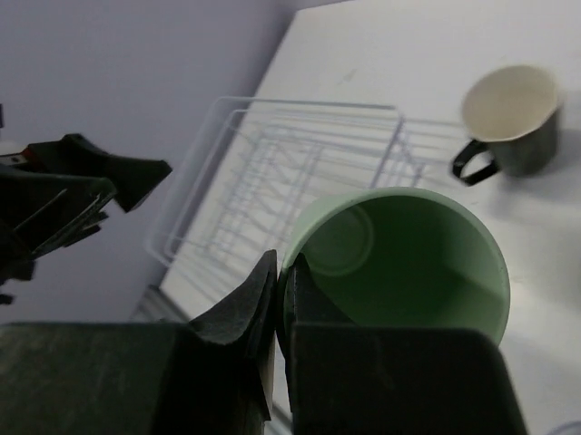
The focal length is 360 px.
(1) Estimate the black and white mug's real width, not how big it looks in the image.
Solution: About 8.5 centimetres
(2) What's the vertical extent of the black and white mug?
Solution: About 10.9 centimetres
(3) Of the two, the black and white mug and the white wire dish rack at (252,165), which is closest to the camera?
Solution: The black and white mug
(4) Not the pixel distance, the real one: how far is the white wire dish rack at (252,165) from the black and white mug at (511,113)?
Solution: About 47.1 centimetres
